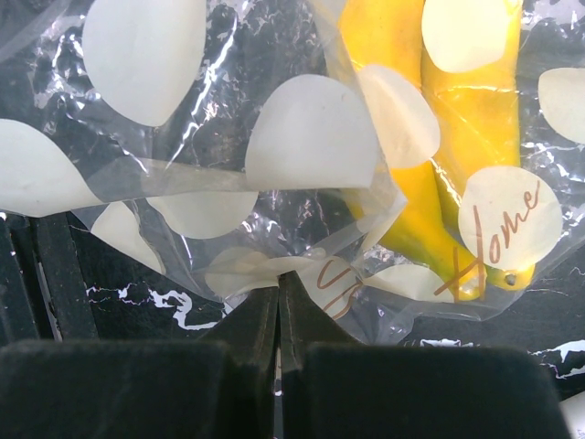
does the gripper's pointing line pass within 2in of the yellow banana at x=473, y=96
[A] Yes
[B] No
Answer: B
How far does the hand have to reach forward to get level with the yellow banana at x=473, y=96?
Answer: 0.006m
